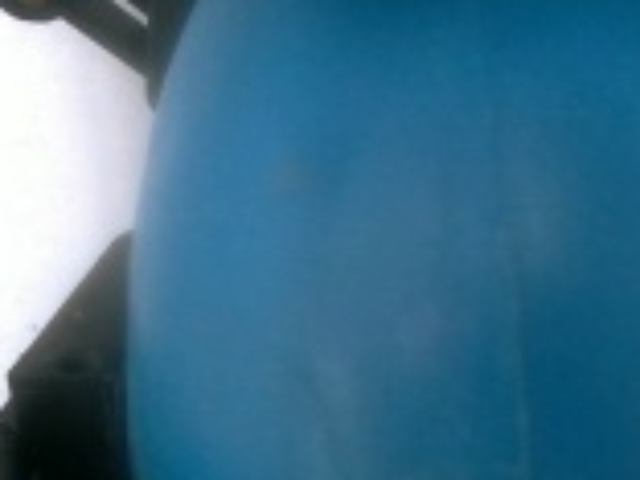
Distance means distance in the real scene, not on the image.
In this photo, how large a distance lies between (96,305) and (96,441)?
15mm

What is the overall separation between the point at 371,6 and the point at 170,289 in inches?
1.08

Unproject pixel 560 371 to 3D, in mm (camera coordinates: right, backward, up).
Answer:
(17, -62, -9)

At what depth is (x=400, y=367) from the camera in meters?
0.063

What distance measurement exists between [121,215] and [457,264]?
250 mm

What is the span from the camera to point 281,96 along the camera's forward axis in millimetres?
69

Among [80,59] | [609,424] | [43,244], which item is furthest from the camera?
[43,244]

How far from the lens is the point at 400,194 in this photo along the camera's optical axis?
0.215 feet

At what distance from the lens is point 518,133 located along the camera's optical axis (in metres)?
0.065

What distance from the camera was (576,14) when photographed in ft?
0.222

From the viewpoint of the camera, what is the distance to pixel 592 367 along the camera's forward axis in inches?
2.44

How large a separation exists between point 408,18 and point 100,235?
0.821ft

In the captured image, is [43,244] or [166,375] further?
[43,244]

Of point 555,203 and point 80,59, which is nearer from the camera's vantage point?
point 555,203

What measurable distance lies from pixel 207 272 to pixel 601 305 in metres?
0.030

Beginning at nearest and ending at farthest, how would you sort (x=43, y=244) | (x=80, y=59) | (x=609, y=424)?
(x=609, y=424), (x=80, y=59), (x=43, y=244)

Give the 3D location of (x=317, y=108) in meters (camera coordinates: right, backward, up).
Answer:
(0.000, -0.068, 0.010)

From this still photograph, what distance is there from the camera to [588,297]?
0.206 ft

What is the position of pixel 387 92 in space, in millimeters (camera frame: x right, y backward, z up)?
(5, -67, 11)

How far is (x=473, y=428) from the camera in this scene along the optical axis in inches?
2.44

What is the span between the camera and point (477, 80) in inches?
2.61

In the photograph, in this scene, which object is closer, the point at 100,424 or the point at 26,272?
the point at 100,424

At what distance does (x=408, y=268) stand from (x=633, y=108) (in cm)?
2.1
